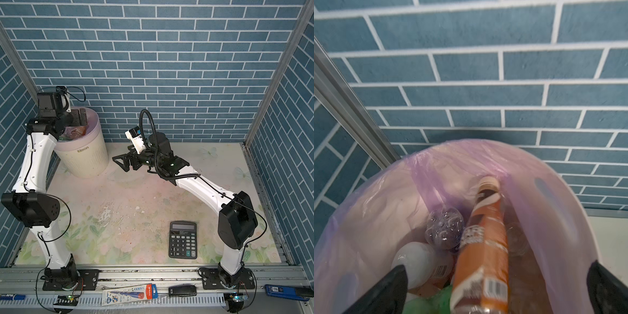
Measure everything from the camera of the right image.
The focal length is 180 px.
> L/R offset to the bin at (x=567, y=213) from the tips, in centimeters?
7.7 cm to the right.
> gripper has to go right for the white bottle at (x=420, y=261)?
Nope.
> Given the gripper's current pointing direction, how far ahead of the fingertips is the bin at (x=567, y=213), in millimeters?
90 mm.
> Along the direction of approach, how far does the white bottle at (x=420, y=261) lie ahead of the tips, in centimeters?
12.2 cm.
